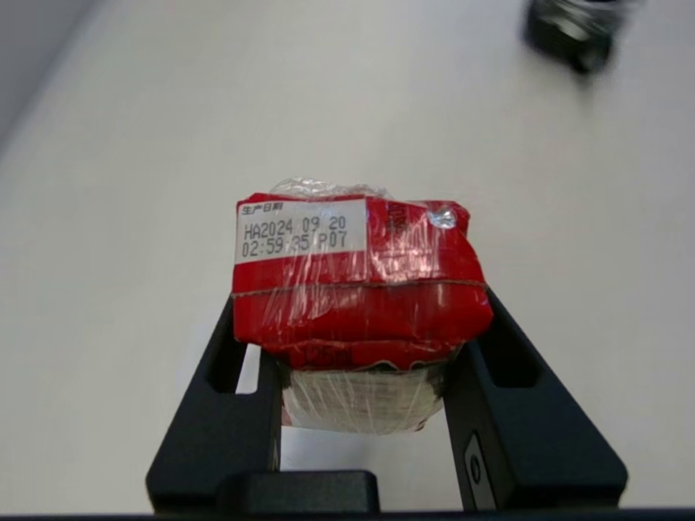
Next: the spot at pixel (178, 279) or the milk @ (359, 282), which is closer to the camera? The milk @ (359, 282) sits closer.
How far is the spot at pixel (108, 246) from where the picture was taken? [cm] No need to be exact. Estimated at 30 cm.
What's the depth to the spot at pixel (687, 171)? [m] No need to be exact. About 0.34 m.
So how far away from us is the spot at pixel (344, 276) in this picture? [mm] 74 mm from the camera.
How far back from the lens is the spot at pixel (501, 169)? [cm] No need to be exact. Roughly 34 cm from the viewpoint.
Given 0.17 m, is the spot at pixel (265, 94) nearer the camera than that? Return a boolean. false
